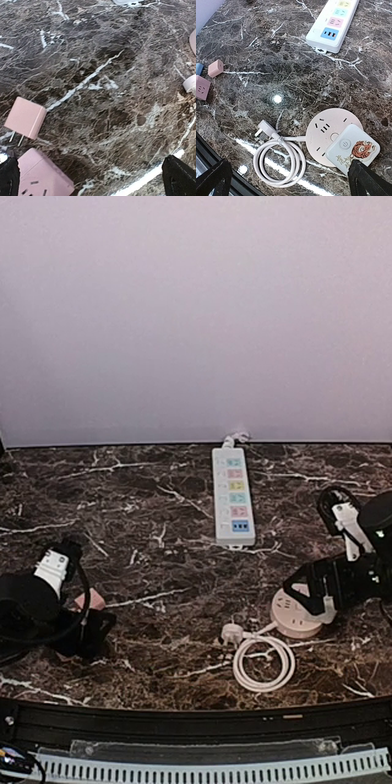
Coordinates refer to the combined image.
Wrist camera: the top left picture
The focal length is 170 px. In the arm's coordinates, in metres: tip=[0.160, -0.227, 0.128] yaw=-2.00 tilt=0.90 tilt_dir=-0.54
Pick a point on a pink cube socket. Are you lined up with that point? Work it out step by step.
Pink cube socket: pixel (40, 180)
Where the gripper would land, going straight down: (80, 164)
Gap right in the image ~ -0.042 m
Gap up in the image ~ -0.015 m
Image right, in the arm's axes = (cos(yaw), sin(yaw)) = (cos(-2.00), sin(-2.00)) = (-0.416, -0.909)
Image up, in the arm's axes = (-sin(yaw), cos(yaw)) = (0.909, -0.416)
Move = gap right * image right + gap up * image up = -0.042 * (-0.416, -0.909) + (-0.015) * (0.909, -0.416) = (0.004, 0.044) m
Goal = tip + move = (0.160, -0.227) + (0.004, 0.044) = (0.164, -0.183) m
Distance to move = sqrt(0.004**2 + 0.044**2) = 0.044 m
Lined up (within 0.02 m)? 0.044 >= 0.02, so no
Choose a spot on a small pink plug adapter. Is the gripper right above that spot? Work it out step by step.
Small pink plug adapter: pixel (25, 118)
Where the gripper would land, going straight down: (80, 164)
Gap right in the image ~ -0.068 m
Gap up in the image ~ 0.052 m
Image right, in the arm's axes = (cos(yaw), sin(yaw)) = (cos(-2.00), sin(-2.00)) = (-0.416, -0.909)
Image up, in the arm's axes = (-sin(yaw), cos(yaw)) = (0.909, -0.416)
Move = gap right * image right + gap up * image up = -0.068 * (-0.416, -0.909) + 0.052 * (0.909, -0.416) = (0.076, 0.040) m
Goal = tip + move = (0.160, -0.227) + (0.076, 0.040) = (0.236, -0.187) m
Distance to move = sqrt(0.076**2 + 0.040**2) = 0.086 m
Lined up (within 0.02 m)? 0.086 >= 0.02, so no
